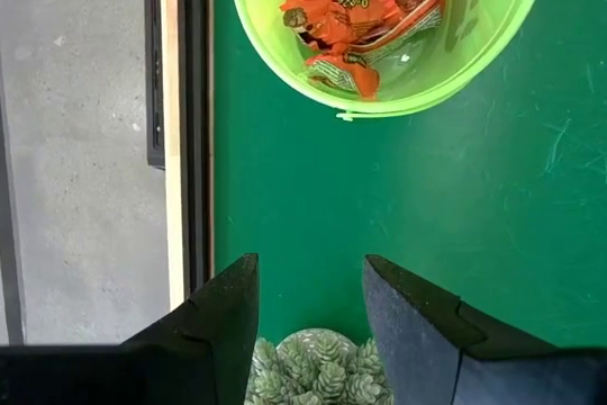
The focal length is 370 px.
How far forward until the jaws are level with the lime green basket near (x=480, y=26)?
133 mm.

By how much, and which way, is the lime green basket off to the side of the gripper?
104 mm to the right.

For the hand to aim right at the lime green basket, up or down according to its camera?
Up.

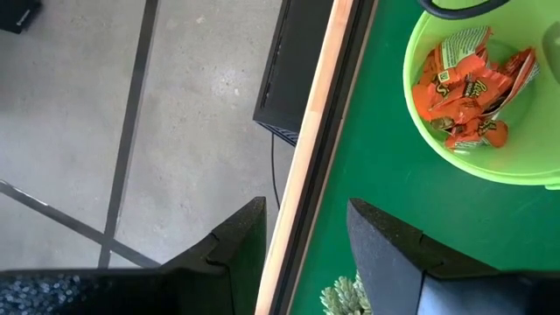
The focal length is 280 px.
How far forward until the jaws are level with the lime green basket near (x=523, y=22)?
163 mm.

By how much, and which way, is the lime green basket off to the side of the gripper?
190 mm to the right.

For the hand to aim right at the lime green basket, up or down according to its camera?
Up.

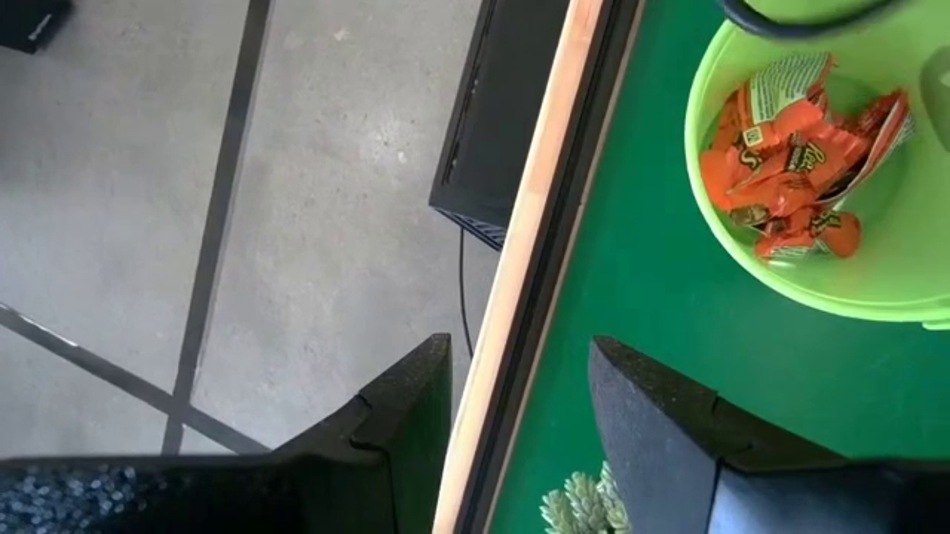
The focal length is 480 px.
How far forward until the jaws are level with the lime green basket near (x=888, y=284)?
98 mm.

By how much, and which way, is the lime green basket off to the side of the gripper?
168 mm to the right.

